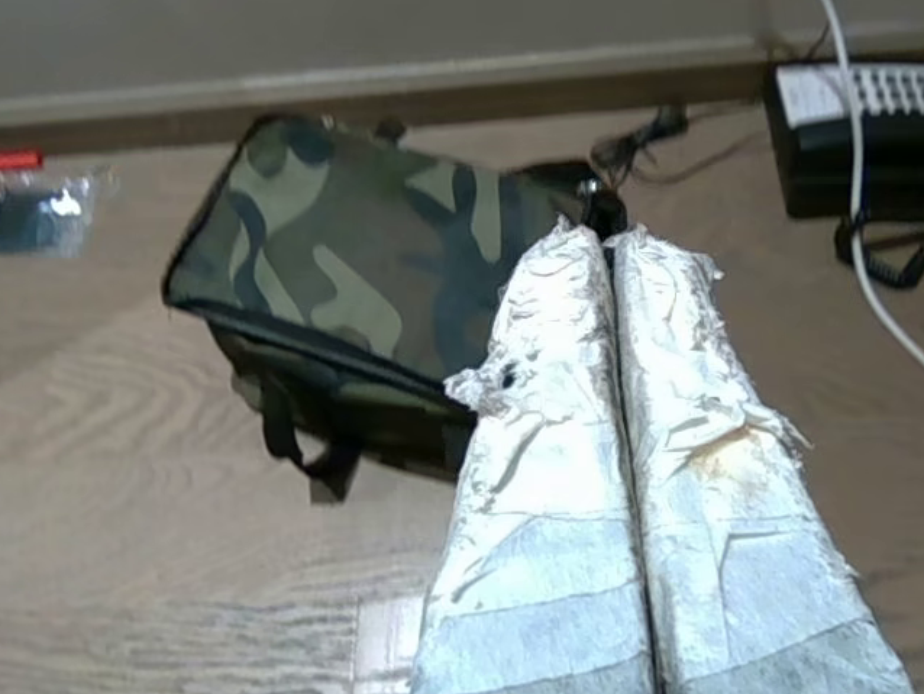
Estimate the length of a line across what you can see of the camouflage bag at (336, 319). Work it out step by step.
True size ≈ 25.5 cm
Opposite edges: (271, 454), (417, 153)
Size in the image = √((417 − 271)² + (454 − 153)²) = 335 px
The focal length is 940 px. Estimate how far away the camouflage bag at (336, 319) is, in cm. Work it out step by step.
Distance from the camera = focal length × true size / size in the image = 940 × 25.5 / 335 = 71.6 cm
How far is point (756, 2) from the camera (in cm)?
87.4
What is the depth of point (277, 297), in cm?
69.6
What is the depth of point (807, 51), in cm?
91.7
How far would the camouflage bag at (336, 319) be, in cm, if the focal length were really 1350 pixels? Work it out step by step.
Distance from the camera = focal length × true size / size in the image = 1350 × 25.5 / 335 = 102.8 cm
